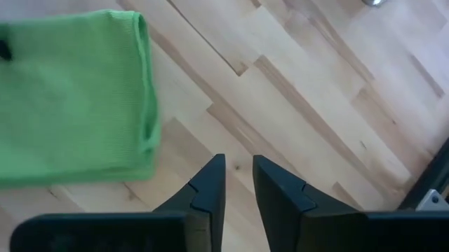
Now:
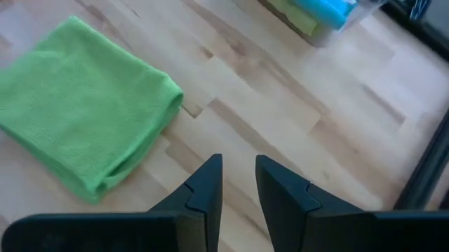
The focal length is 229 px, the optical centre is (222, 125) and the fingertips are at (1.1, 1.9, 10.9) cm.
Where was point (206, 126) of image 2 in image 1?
[250, 85]
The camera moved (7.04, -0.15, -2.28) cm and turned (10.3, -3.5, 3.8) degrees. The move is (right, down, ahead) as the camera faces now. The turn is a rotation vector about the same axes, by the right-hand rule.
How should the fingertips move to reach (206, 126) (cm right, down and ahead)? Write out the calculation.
Same point in image 1: (250, 85)
Lens distortion: small
Without the rotation = (250, 85) rotated by (-10.3, 3.5, -3.8) degrees = (262, 124)
Disparity in x = 262 - 206 = 56 px
Pixels from centre = 262 - 222 = 40 px
Depth = (focal length * move right - pixels from centre * move ahead) / disparity = (229 * 7.04 - 40 * (-2.28)) / 56 = (1612.16 - (-91.2)) / 56 = 1703.36 / 56 = 30.4 cm
Right of the camera = (x - centre x) * depth / focal length = (206 - 222) * 30.4 / 229 = -2.1 cm
Down from the camera = (y - centre y) * depth / focal length = (126 - 125) * 30.4 / 229 = 0.1 cm
Offset = (right, down, depth) - fingertips = (-2.1, 0.1, 30.4) - (1.1, 1.9, 10.9) = (-3.2, -1.8, 19.5) cm
Between the fingers? no
